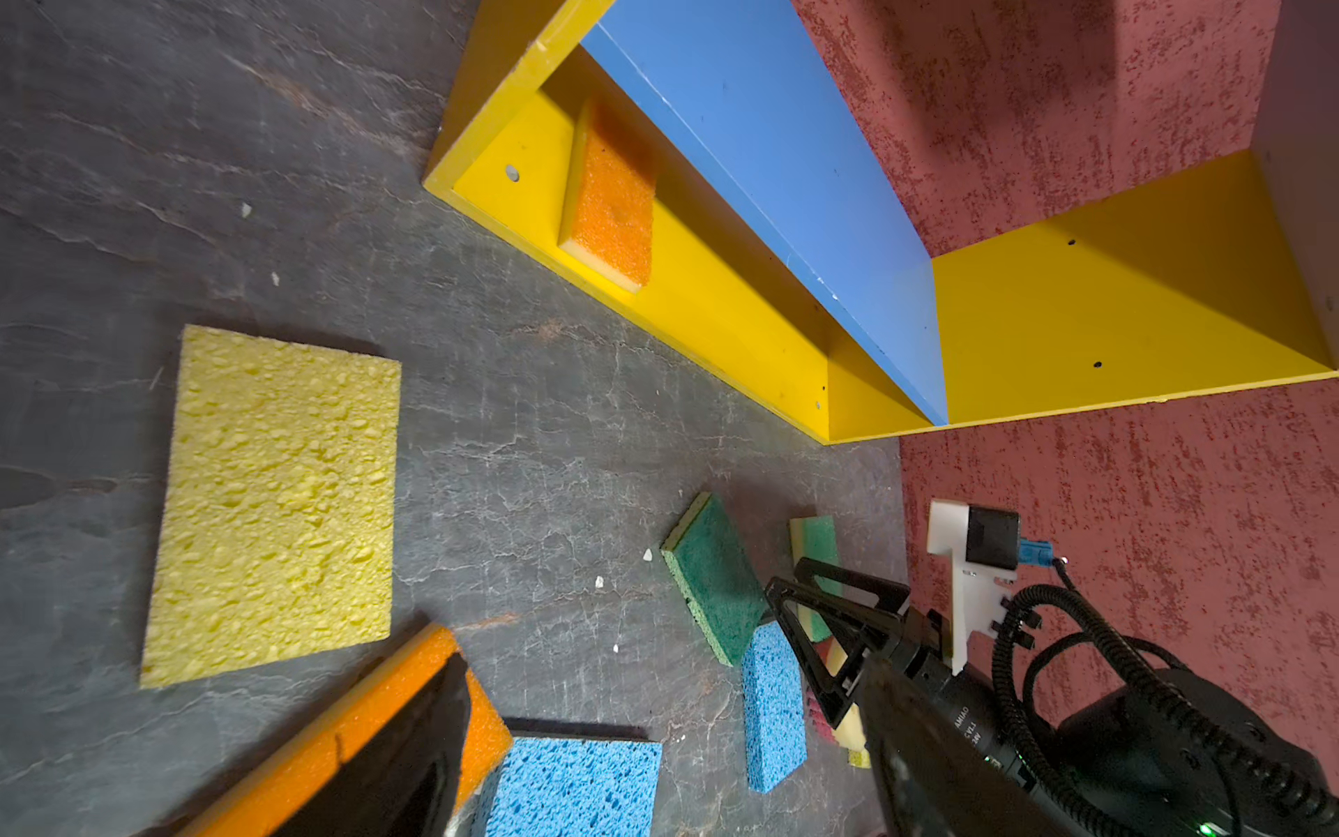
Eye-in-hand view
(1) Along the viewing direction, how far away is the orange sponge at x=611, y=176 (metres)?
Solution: 0.339 metres.
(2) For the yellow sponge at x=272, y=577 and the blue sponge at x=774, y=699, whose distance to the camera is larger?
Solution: The blue sponge.
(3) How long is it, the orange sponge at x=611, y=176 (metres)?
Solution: 0.118 metres.
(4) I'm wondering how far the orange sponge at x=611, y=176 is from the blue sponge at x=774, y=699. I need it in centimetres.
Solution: 42.5 centimetres.
